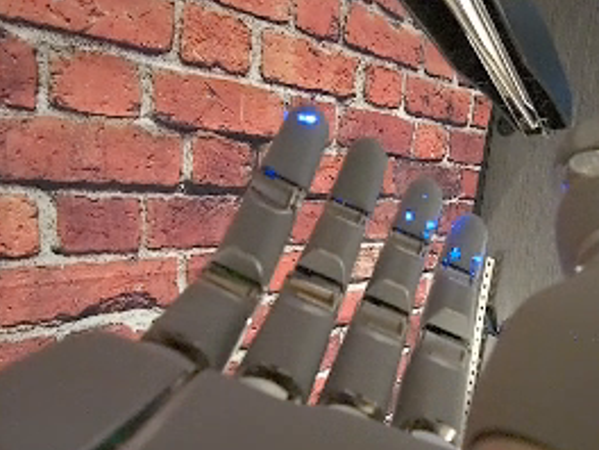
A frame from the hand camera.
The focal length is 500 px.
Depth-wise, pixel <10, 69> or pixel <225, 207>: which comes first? Pixel <10, 69>
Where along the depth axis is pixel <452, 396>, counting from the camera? 11.7 centimeters
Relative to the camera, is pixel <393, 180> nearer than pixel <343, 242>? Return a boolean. False
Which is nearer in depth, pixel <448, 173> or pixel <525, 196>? Pixel <448, 173>
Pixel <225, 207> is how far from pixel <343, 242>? 55.7 centimeters
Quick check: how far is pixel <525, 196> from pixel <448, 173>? 108.4 centimeters
